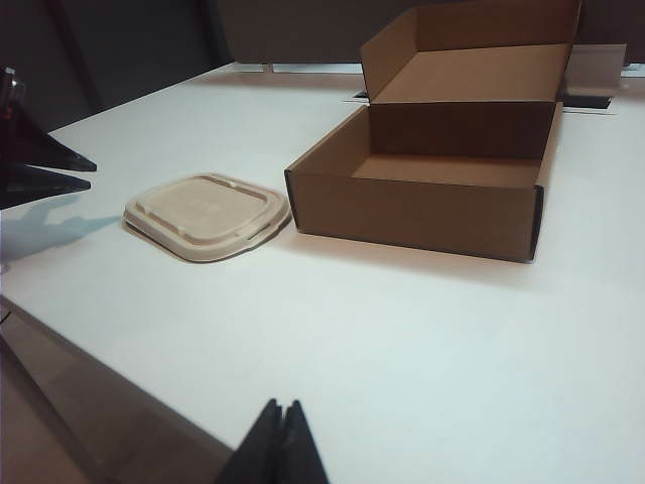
Prompt: Would the spot at pixel <267, 68> be more than 80 in from the camera in this shot? Reply YES or NO.
Response: NO

Prompt: Give the depth of the spot at pixel <98, 143> relative to the camera. (in inches) Digits only.
Response: 29.7

Prompt: Camera distance of the spot at pixel <355, 30> (inches)? Digits only.
Response: 32.2

Prompt: closest to cam between the spot at pixel <526, 88> and the spot at pixel <379, 418>?
Response: spot at pixel <379, 418>

Prompt: What is the distance between the camera and the spot at pixel <302, 391> (inches)? Digits only.
Response: 10.7

Prompt: Depth to the spot at pixel <75, 189>, please. (in inches) Digits only.
Response: 18.3

Prompt: Kindly provide the distance between the spot at pixel <379, 418> and the spot at pixel <355, 30>. (in inches) Digits only.
Response: 29.0

